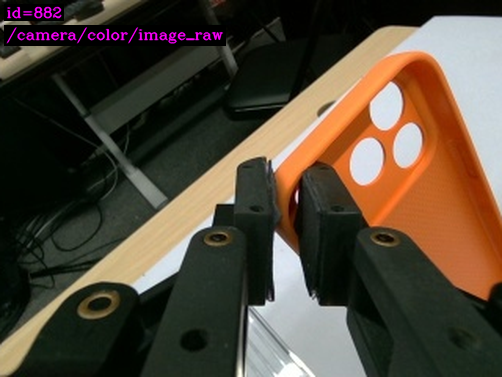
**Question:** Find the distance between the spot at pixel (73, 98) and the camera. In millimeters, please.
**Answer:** 1421 millimeters

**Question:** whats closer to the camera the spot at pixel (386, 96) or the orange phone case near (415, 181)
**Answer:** the orange phone case near (415, 181)

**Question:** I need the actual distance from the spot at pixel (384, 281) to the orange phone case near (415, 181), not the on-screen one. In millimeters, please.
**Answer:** 116 millimeters

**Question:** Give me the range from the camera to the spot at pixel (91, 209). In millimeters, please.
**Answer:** 1638 millimeters

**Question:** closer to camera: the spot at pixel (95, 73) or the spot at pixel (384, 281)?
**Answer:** the spot at pixel (384, 281)

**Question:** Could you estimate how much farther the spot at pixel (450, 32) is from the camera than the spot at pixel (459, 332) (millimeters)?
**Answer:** 452 millimeters

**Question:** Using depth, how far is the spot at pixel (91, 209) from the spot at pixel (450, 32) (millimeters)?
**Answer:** 1589 millimeters

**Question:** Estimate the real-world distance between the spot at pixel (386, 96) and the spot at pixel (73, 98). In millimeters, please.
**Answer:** 1358 millimeters

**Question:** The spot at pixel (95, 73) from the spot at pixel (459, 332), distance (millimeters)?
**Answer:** 1853 millimeters

